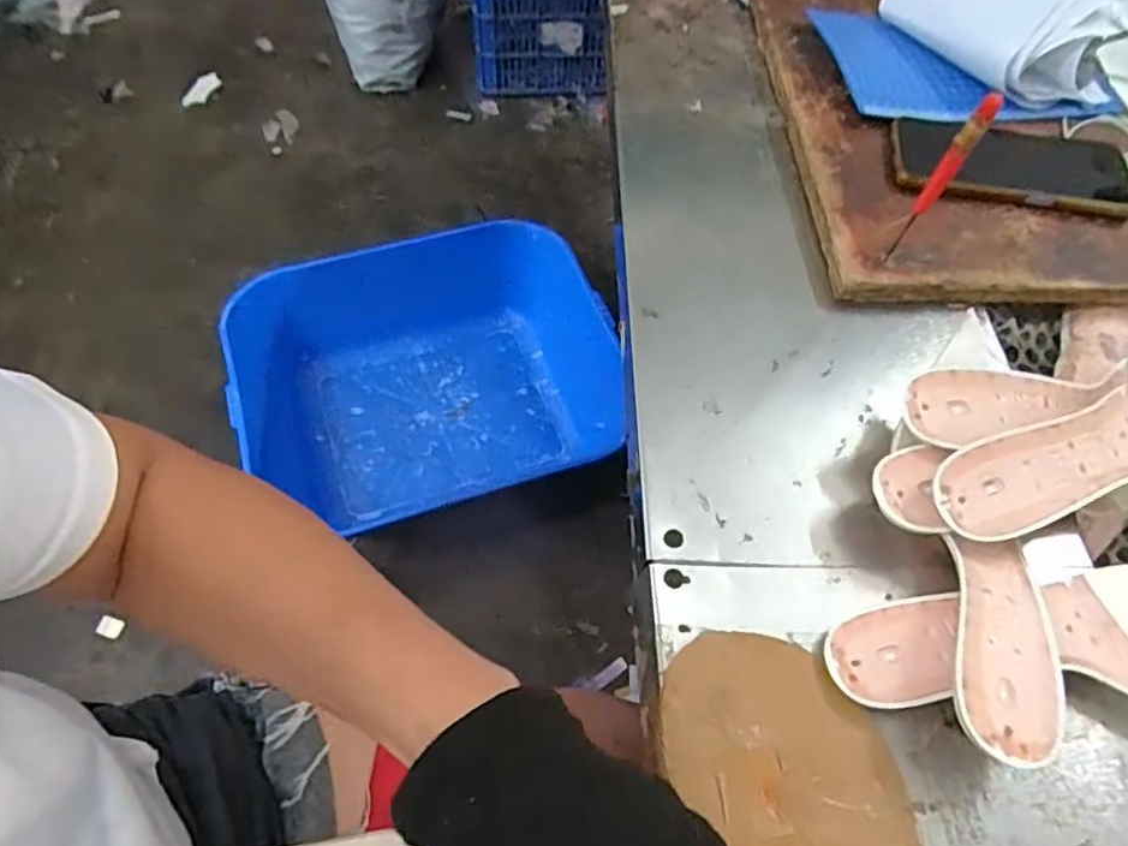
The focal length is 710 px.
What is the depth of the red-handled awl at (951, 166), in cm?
41.3
